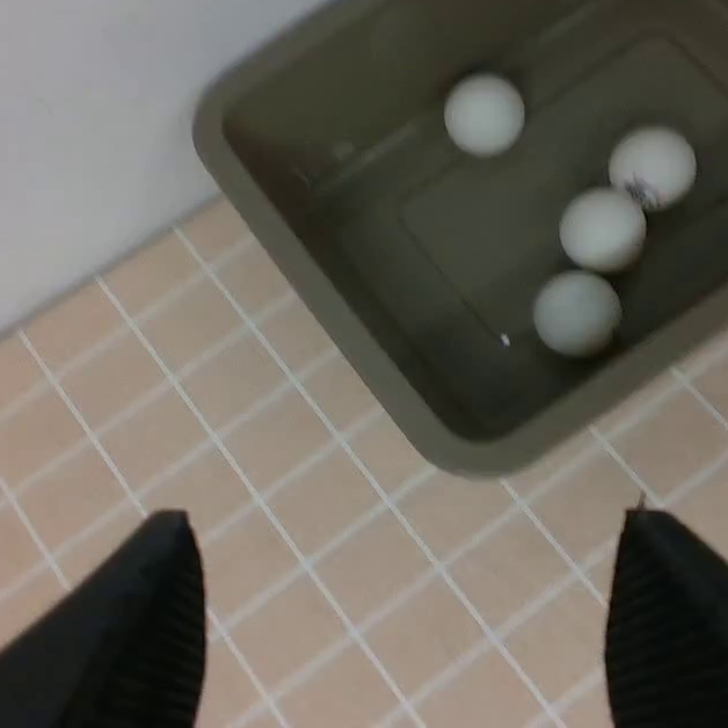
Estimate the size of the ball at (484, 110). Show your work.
Real span ≈ 4.0 cm
Edge pixels: (484, 74), (484, 157)
Span in pixels = 157 − 74 = 83 px
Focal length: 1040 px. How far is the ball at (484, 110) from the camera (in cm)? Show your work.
Depth = focal length × real span ÷ span in pixels = 1040 × 4.0 ÷ 83 = 50.1 cm
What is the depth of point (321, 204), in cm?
54.1
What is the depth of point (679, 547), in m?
0.103
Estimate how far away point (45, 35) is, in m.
0.398
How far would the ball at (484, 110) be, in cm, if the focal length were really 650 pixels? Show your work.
Depth = focal length × real span ÷ span in pixels = 650 × 4.0 ÷ 83 = 31.3 cm
